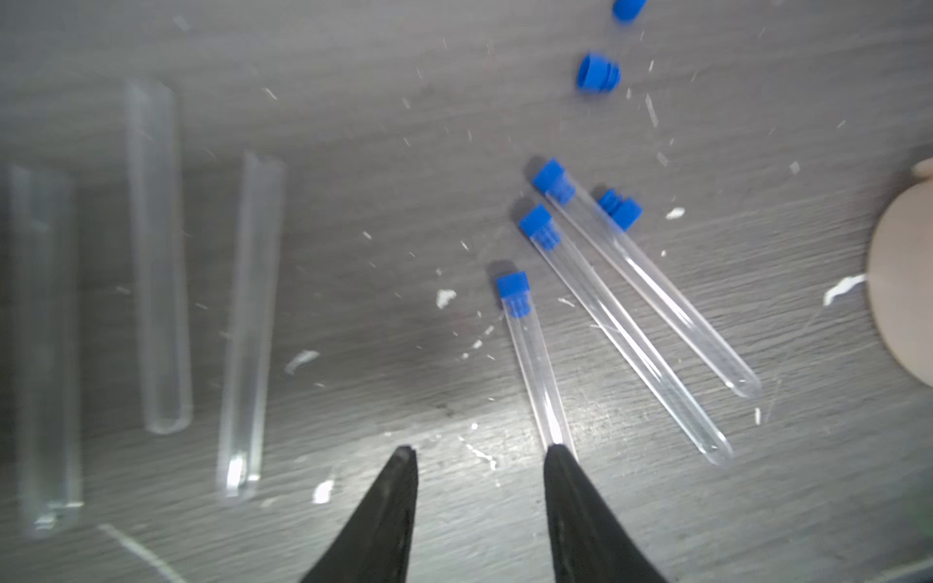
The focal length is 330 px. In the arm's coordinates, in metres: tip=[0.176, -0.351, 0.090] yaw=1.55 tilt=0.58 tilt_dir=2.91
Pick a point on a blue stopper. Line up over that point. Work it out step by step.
Blue stopper: pixel (597, 77)
Going straight down, the gripper lands at: (453, 403)
Error right in the image ~ 0.075 m
Error up in the image ~ 0.159 m
Image right, in the arm's axes = (cos(yaw), sin(yaw)) = (cos(1.55), sin(1.55)) = (0.021, 1.000)
Image up, in the arm's axes = (-sin(yaw), cos(yaw)) = (-1.000, 0.021)
Move = error right * image right + error up * image up = 0.075 * (0.021, 1.000) + 0.159 * (-1.000, 0.021) = (-0.157, 0.078) m
New position = tip + move = (0.176, -0.351) + (-0.157, 0.078) = (0.019, -0.273) m
Length of the move = sqrt((-0.157)**2 + 0.078**2) = 0.175 m
Lined up already (within 0.02 m)? 0.175 >= 0.02, so no
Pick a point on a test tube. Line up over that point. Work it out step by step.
Test tube: pixel (561, 253)
Going straight down, the gripper lands at: (453, 403)
Error right in the image ~ 0.058 m
Error up in the image ~ 0.072 m
Image right, in the arm's axes = (cos(yaw), sin(yaw)) = (cos(1.55), sin(1.55)) = (0.021, 1.000)
Image up, in the arm's axes = (-sin(yaw), cos(yaw)) = (-1.000, 0.021)
Move = error right * image right + error up * image up = 0.058 * (0.021, 1.000) + 0.072 * (-1.000, 0.021) = (-0.071, 0.060) m
New position = tip + move = (0.176, -0.351) + (-0.071, 0.060) = (0.105, -0.291) m
Length of the move = sqrt((-0.071)**2 + 0.060**2) = 0.093 m
Lined up already (within 0.02 m)? 0.093 >= 0.02, so no
